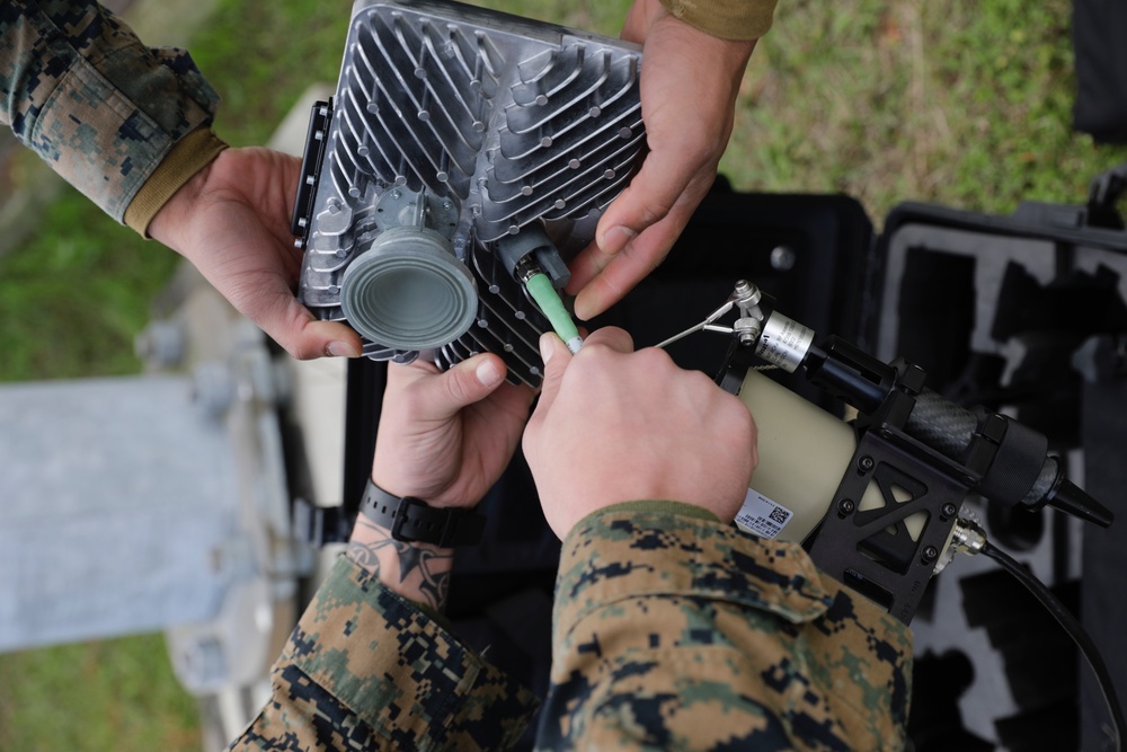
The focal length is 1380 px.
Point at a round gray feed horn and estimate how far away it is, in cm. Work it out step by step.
Location: (409, 291)
Edges: (342, 281), (477, 301)
Size in pixels = sqrt((477 - 342)^2 + (301 - 281)^2) = 136 px
Real size ≈ 6.8 cm
Depth = focal length * real size / size in pixels = 1380 * 6.8 / 136 = 69.0 cm
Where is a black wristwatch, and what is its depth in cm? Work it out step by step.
Location: (420, 519)
Edges: (360, 503), (480, 534)
Size in pixels = sqrt((480 - 360)^2 + (534 - 503)^2) = 124 px
Real size ≈ 7.7 cm
Depth = focal length * real size / size in pixels = 1380 * 7.7 / 124 = 85.7 cm
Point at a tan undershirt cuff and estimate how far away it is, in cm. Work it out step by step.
Location: (172, 176)
Edges: (129, 224), (212, 132)
Size in pixels = sqrt((212 - 129)^2 + (224 - 132)^2) = 124 px
Real size ≈ 7.4 cm
Depth = focal length * real size / size in pixels = 1380 * 7.4 / 124 = 82.4 cm
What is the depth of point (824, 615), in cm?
63.8
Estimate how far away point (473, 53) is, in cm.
68.4
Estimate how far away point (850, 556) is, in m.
0.70
